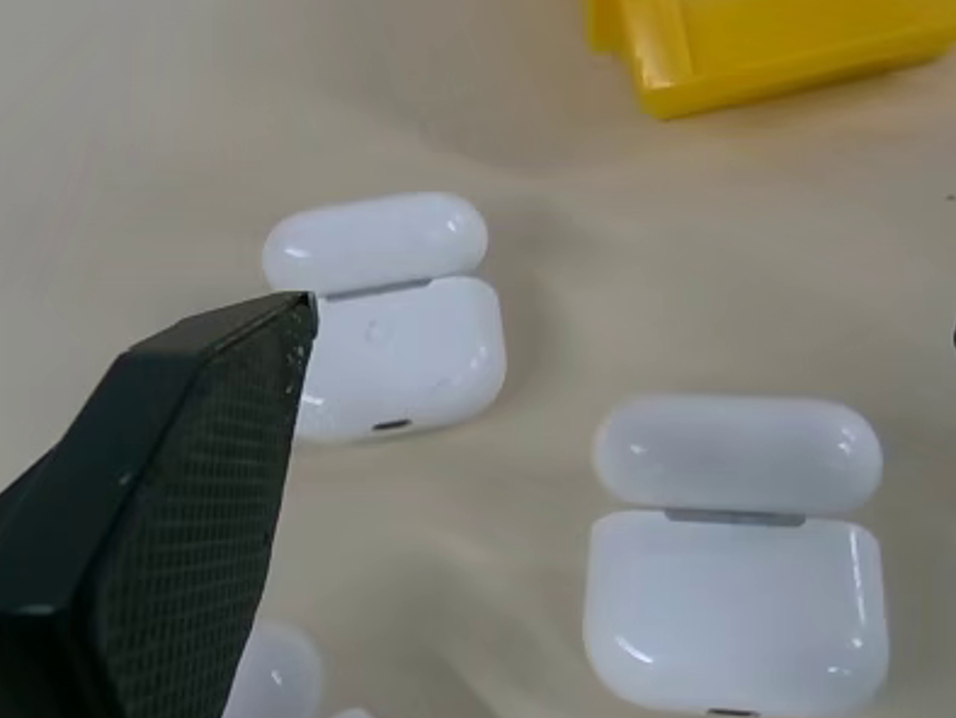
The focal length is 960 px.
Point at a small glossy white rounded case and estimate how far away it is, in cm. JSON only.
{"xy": [731, 602], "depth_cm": 15.9}
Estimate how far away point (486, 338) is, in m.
0.200
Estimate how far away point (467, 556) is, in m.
0.181
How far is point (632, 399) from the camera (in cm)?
18.4
